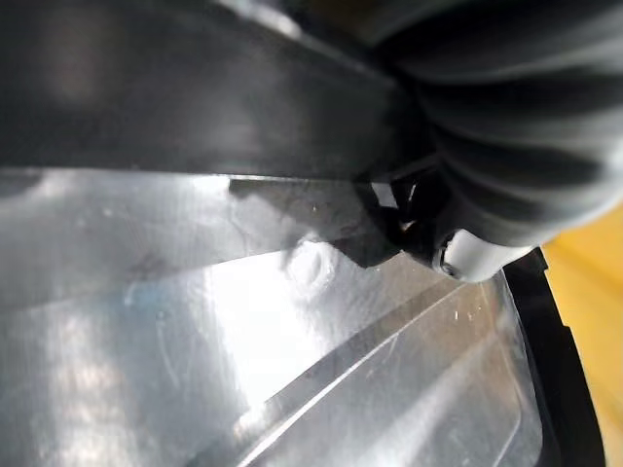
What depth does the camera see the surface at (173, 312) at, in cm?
8 cm
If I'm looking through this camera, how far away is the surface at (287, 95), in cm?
6 cm
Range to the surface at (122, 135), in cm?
7 cm
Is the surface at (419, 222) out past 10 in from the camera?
no
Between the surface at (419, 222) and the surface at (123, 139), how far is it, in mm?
115 mm
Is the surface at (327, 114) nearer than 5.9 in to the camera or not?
yes
